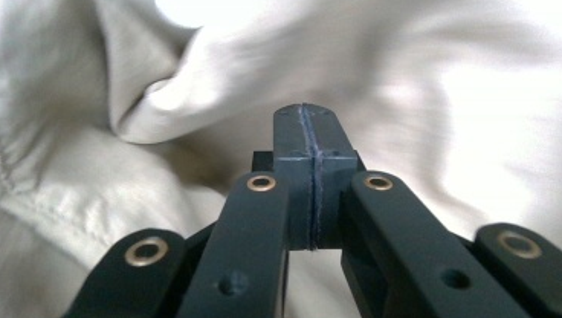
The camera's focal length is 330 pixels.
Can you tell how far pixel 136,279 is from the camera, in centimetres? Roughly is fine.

6 centimetres.

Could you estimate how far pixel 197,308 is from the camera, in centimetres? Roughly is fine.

5 centimetres.

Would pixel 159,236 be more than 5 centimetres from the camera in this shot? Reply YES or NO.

YES.

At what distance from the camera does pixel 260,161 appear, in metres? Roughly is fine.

0.11 metres.

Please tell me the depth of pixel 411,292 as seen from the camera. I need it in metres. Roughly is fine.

0.05 metres.

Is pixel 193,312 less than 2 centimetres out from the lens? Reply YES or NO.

NO.

